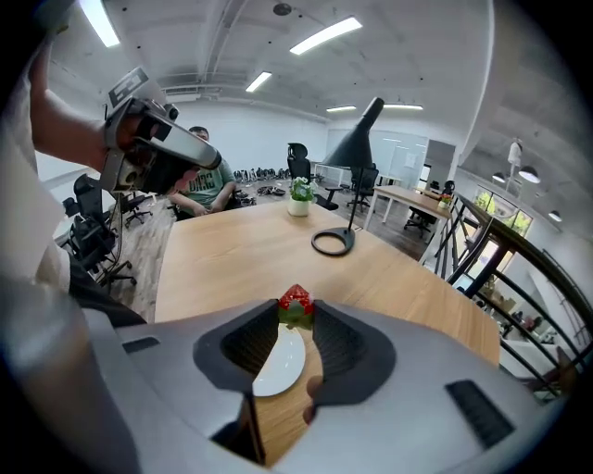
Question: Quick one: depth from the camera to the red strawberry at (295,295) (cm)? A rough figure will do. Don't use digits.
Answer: eleven centimetres

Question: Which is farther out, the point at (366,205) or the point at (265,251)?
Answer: the point at (366,205)

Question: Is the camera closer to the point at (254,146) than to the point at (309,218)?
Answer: nope

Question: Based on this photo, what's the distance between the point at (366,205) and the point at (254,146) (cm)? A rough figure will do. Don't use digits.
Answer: four hundred thirty-two centimetres

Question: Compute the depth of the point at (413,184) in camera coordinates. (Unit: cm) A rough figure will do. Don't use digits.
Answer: three hundred sixty-five centimetres

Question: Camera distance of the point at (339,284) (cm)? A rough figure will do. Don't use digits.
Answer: thirty-six centimetres

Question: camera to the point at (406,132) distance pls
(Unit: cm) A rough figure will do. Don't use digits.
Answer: three hundred twenty-three centimetres

